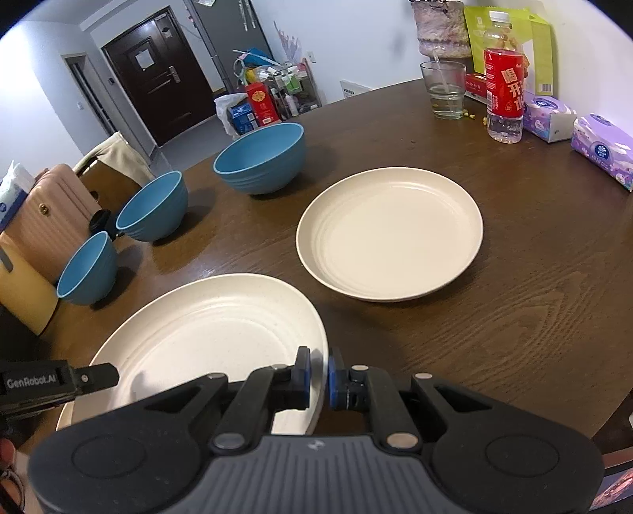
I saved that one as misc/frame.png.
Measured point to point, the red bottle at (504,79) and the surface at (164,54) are 188.9 inches apart.
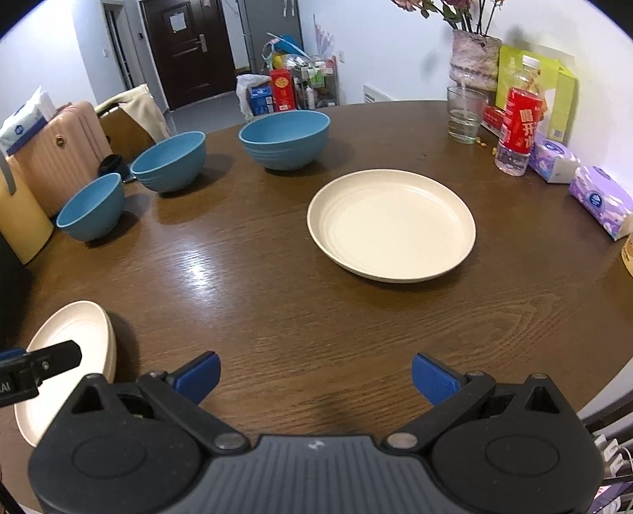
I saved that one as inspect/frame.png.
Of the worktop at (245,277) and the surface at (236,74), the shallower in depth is the worktop at (245,277).
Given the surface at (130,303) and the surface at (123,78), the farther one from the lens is the surface at (123,78).
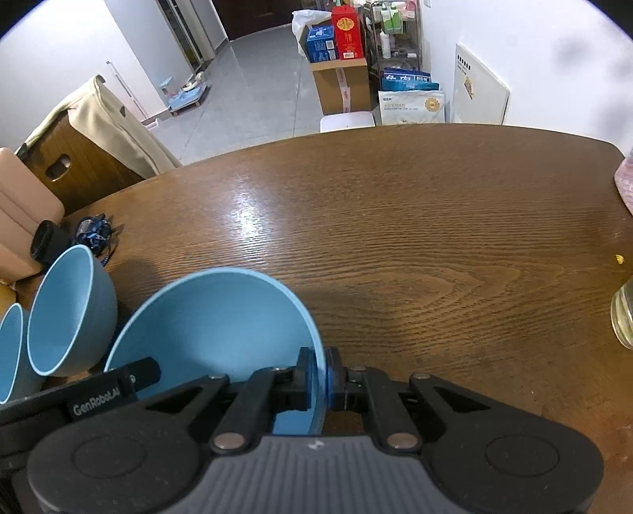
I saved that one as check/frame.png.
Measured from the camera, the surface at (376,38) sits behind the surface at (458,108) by 8.0 inches.
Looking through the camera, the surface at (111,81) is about 60.8 inches away.
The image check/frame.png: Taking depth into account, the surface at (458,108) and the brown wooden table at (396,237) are 43.0 inches apart.
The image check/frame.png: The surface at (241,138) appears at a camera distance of 63.0 inches.
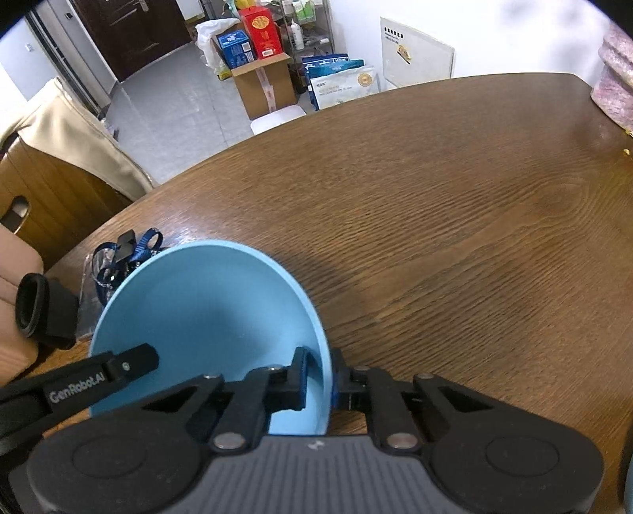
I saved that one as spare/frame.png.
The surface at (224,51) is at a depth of 41.9 inches.
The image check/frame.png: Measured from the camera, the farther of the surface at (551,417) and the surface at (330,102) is the surface at (330,102).
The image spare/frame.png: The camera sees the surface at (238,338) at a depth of 6.9 inches.
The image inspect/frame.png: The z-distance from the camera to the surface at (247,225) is 14.7 inches.
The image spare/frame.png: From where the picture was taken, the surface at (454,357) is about 6.8 inches away.
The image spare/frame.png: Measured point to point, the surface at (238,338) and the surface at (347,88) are 52.4 inches apart.
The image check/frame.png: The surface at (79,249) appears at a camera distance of 9.5 inches.
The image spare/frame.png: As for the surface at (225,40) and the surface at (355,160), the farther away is the surface at (225,40).
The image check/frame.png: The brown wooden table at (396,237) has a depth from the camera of 9.7 inches.
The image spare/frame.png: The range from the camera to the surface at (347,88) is 44.0 inches.
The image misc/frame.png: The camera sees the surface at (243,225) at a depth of 15.8 inches.
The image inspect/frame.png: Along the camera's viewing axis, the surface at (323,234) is 13.1 inches out.
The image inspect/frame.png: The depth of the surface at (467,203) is 14.4 inches.
